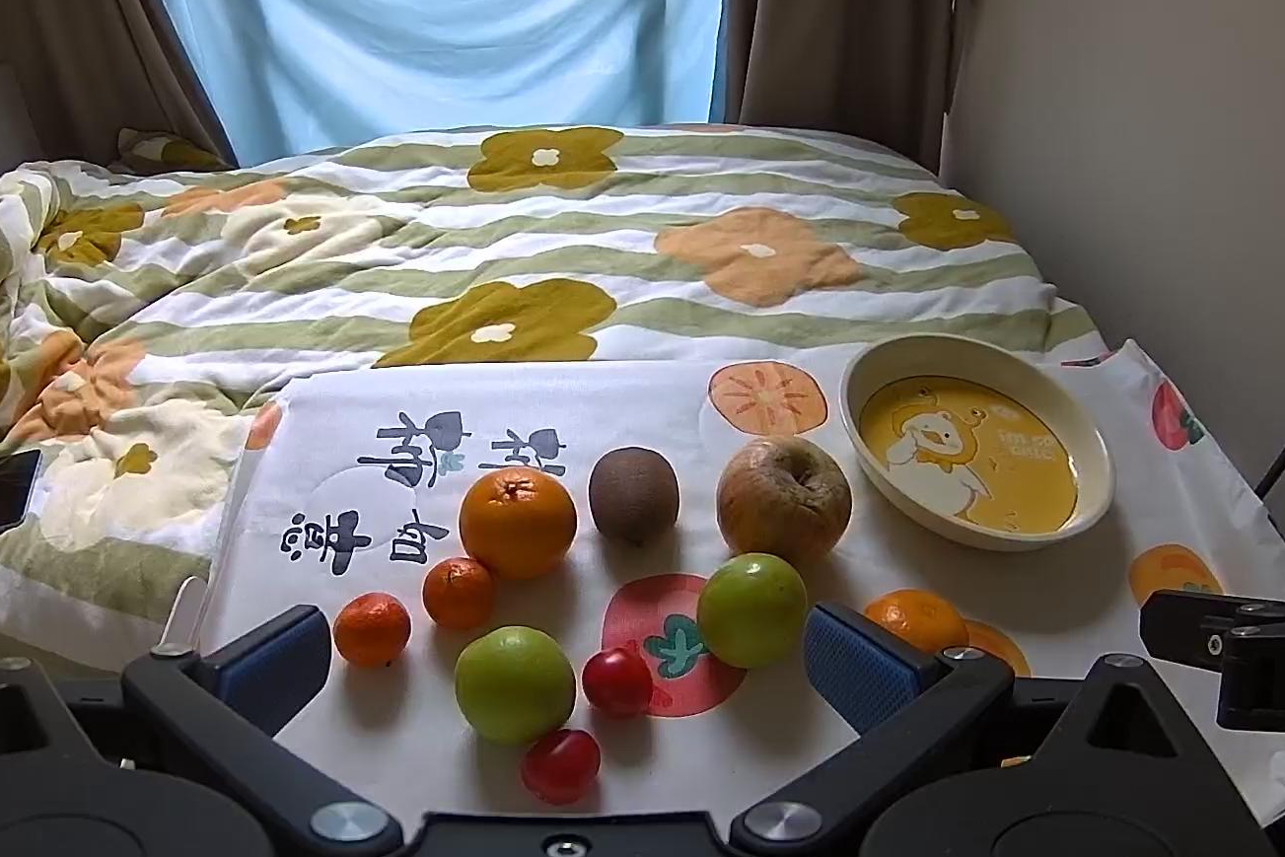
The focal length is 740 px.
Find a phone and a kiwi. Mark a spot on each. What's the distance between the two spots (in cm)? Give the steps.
Phone: at (8, 492), depth ≈ 68.1 cm
Kiwi: at (634, 495), depth ≈ 38.2 cm
Difference in the image plane ≈ 69.1 cm
Depth difference = 68.1 - 38.2 = 29.9 cm
Total distance = √(difference in the image plane² + depth difference²) = √(69.1² + 29.9²) = 75.3 cm
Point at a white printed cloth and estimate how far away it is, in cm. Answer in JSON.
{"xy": [402, 401], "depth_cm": 49.5}
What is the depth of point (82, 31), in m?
1.213
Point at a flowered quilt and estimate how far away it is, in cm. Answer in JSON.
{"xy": [481, 234], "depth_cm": 106.6}
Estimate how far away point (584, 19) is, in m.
1.454
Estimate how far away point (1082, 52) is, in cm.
88.6
